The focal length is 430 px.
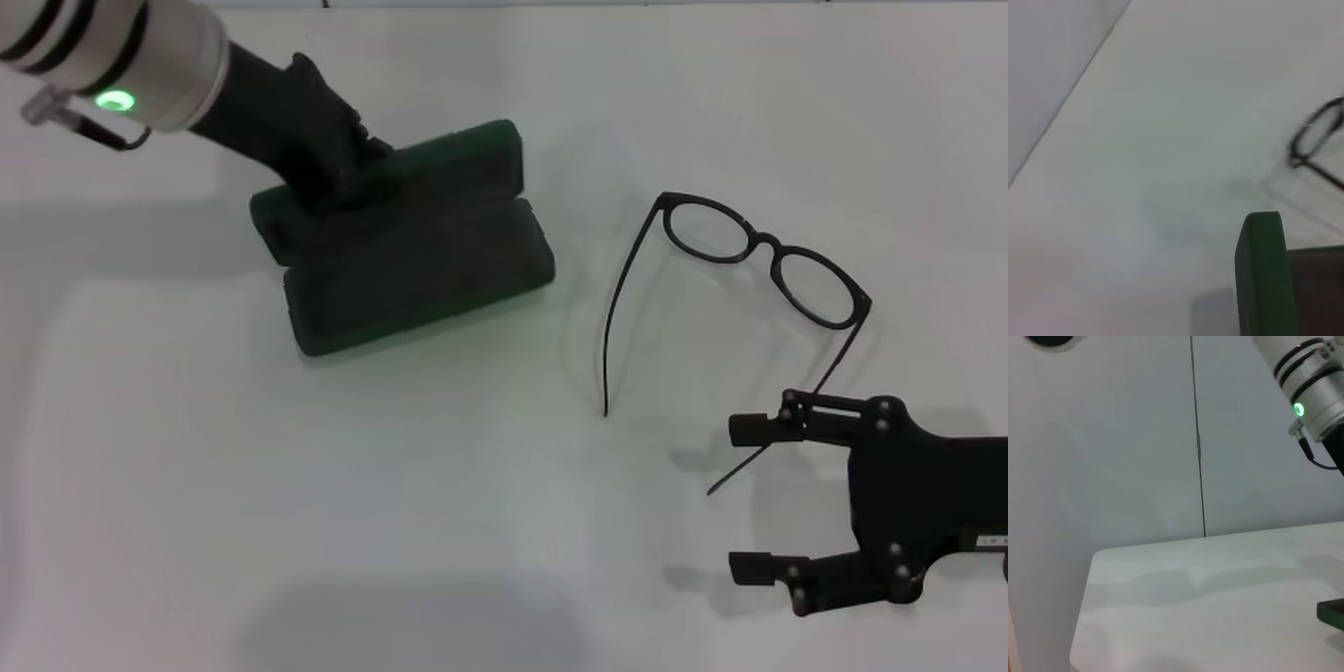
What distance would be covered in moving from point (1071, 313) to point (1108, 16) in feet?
1.06

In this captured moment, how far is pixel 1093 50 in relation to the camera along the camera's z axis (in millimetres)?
467

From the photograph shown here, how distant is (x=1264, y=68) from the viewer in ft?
1.40

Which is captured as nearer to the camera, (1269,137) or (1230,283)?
(1230,283)

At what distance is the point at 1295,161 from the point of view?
0.36 metres

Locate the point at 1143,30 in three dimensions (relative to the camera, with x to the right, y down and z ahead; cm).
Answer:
(-3.7, -15.7, 48.8)

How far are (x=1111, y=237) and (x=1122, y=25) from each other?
0.27 meters

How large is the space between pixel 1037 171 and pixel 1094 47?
0.521ft

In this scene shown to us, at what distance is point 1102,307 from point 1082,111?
201 millimetres

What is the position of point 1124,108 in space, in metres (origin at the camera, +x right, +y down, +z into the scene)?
(-0.051, -0.059, 0.423)

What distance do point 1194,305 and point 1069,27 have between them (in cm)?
28.4

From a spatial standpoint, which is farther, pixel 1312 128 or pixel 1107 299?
pixel 1312 128

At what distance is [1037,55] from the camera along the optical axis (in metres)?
0.38

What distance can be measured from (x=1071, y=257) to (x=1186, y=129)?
152 mm

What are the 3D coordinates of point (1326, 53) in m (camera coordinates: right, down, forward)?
(0.149, -0.113, 0.426)

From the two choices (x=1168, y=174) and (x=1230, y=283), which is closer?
(x=1230, y=283)

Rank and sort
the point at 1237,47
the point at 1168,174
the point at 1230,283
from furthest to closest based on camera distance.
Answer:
1. the point at 1237,47
2. the point at 1168,174
3. the point at 1230,283

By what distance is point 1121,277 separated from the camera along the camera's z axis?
12.75 inches

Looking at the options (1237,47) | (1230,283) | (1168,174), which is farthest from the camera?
(1237,47)

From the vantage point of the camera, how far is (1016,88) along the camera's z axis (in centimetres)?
36.4

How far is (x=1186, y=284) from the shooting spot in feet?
1.03

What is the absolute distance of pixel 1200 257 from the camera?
0.32 m

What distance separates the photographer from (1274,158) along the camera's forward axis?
36.4 cm
